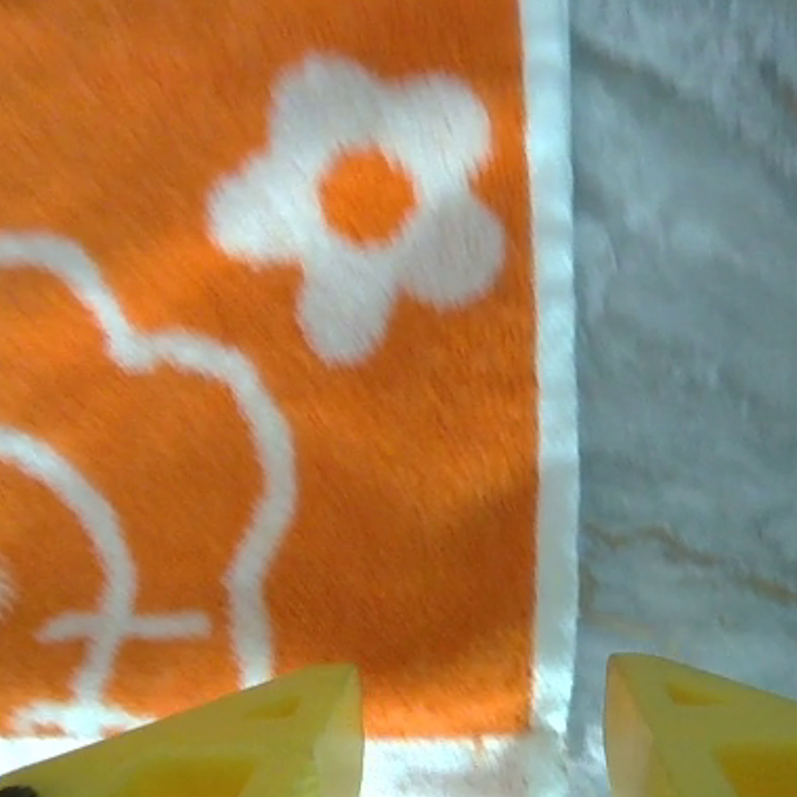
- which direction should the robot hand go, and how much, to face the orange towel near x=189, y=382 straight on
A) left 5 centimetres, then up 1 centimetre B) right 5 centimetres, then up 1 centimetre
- A
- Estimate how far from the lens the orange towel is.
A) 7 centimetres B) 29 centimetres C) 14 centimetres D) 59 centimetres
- C
